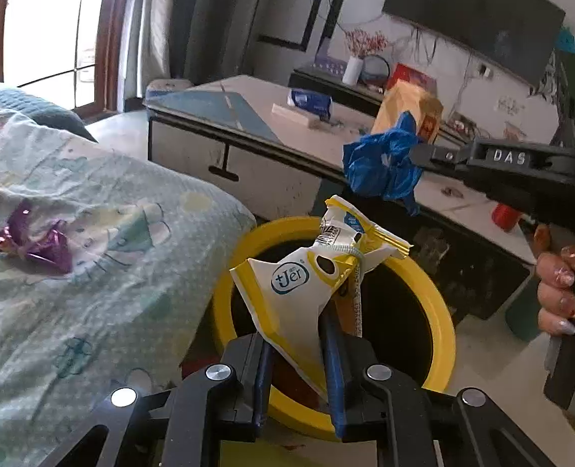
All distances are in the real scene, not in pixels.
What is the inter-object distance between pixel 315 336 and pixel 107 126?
2.093 metres

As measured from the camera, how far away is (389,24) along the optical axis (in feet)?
5.793

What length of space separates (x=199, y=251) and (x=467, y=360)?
1.135 meters

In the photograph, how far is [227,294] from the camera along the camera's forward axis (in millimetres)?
282

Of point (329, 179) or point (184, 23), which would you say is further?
point (184, 23)

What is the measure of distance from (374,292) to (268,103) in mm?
895

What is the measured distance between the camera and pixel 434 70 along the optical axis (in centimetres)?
181.8

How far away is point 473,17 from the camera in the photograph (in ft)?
4.715

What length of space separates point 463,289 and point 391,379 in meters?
0.939

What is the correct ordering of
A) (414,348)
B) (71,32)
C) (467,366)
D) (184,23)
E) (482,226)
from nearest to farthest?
(414,348) → (482,226) → (467,366) → (71,32) → (184,23)

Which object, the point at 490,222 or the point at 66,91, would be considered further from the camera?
the point at 66,91

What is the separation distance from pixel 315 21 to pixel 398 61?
714 millimetres

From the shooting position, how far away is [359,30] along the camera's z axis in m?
1.840

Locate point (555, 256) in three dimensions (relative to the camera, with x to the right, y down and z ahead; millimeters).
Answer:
(161, 12, 134)

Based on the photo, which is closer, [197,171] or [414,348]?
[414,348]

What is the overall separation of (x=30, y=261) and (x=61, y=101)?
198.1 cm

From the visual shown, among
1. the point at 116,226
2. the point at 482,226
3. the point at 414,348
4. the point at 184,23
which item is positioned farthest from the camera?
the point at 184,23

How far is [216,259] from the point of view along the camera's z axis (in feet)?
0.815

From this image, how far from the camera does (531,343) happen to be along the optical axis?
106.8cm

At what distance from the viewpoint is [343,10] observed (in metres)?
1.840

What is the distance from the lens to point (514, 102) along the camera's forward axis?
163.5 centimetres

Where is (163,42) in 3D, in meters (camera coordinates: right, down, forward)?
(-0.778, -1.193, 1.550)

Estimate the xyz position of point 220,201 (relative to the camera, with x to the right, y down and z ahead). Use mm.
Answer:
(-67, -33, 305)
